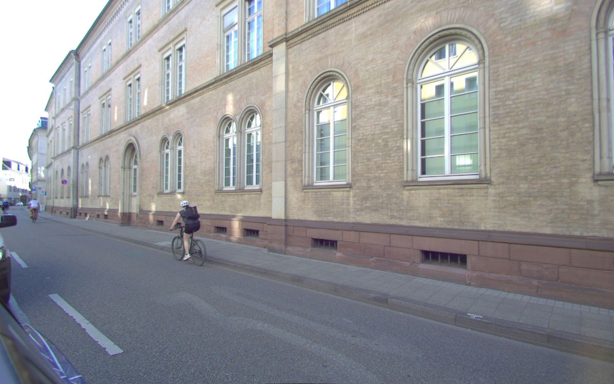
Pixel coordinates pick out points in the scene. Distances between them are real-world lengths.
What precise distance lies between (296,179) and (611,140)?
20.0ft

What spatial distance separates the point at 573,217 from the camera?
183 inches

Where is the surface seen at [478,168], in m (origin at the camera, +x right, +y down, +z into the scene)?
(3.39, -0.42, 6.14)

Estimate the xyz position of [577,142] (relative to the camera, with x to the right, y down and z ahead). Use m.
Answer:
(4.01, -0.68, 4.65)

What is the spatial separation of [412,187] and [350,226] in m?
1.69

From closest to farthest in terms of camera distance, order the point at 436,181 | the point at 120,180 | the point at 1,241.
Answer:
the point at 1,241, the point at 436,181, the point at 120,180

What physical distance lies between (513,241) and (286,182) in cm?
545

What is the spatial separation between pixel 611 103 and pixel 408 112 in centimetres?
297

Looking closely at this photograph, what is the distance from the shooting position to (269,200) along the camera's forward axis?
981 centimetres

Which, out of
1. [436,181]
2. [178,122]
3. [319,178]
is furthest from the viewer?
[178,122]

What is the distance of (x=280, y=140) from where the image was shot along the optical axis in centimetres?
895

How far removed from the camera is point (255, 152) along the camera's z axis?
1073cm

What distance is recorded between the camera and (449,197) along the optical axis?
5.86m

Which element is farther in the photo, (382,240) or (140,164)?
(140,164)

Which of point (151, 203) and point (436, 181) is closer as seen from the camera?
point (436, 181)

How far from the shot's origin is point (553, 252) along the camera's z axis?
4.77 metres

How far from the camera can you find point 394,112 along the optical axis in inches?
264

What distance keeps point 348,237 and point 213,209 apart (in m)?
6.61

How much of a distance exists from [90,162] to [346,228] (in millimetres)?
24671

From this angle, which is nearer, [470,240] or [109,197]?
[470,240]

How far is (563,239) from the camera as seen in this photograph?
15.3ft

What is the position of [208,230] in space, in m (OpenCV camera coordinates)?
(-2.27, 0.93, 7.78)

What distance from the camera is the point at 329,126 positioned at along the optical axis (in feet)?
28.8
